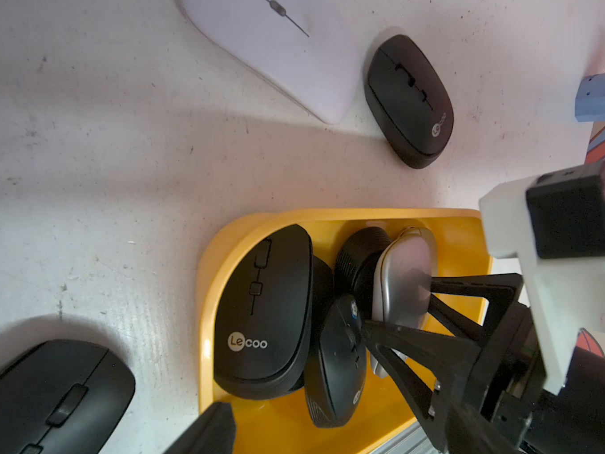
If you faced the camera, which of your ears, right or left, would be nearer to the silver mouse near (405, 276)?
left

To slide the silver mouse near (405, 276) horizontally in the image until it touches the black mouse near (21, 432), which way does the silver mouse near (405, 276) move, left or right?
left

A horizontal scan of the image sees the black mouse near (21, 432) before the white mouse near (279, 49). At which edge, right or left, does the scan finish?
right

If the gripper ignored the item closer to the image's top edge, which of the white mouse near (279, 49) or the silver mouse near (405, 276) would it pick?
the silver mouse

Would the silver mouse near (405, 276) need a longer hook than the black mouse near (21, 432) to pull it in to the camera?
yes

